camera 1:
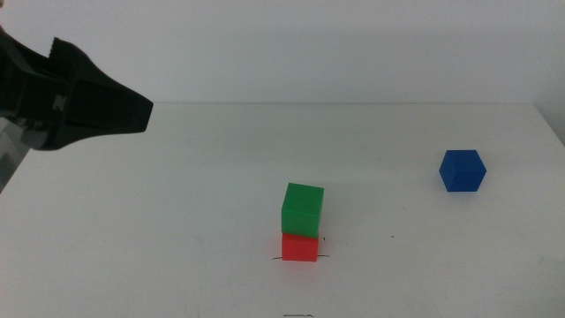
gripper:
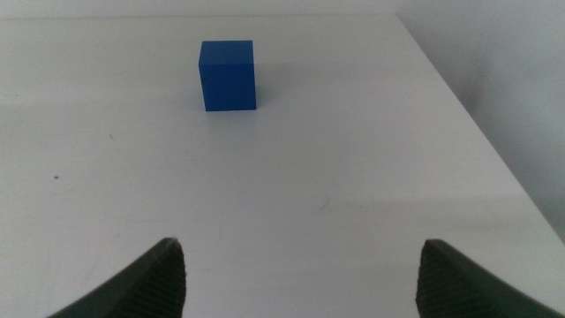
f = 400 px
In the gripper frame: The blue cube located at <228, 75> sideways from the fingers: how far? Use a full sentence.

The TCP must translate sideways to align with the blue cube located at <228, 75>, by 5.7 cm to the left.

